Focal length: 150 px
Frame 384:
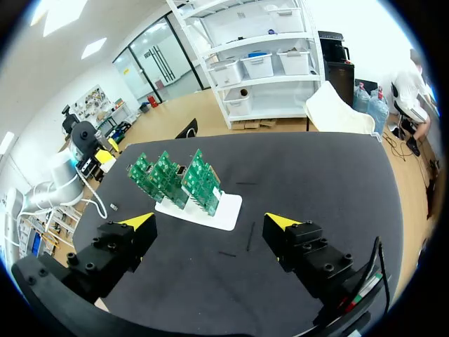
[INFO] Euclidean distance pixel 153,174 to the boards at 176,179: 0.2 feet
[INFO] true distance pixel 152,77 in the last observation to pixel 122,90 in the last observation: 3.7 feet
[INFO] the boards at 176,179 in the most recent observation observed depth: 0.9 feet
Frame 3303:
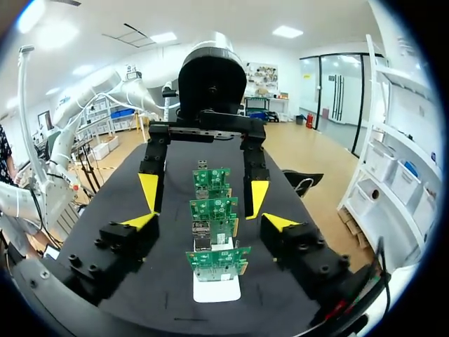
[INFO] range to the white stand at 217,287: 0.6 feet
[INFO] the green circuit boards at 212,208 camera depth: 0.6 feet
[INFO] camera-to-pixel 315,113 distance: 11.4 feet
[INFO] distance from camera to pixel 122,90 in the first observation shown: 11.5 feet
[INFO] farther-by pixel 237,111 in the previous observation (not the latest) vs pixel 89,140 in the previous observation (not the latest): 4.3 feet
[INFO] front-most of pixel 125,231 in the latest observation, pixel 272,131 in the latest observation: pixel 125,231 in the latest observation
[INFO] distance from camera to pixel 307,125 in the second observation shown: 12.2 feet
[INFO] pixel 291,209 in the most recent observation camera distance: 1.1 feet
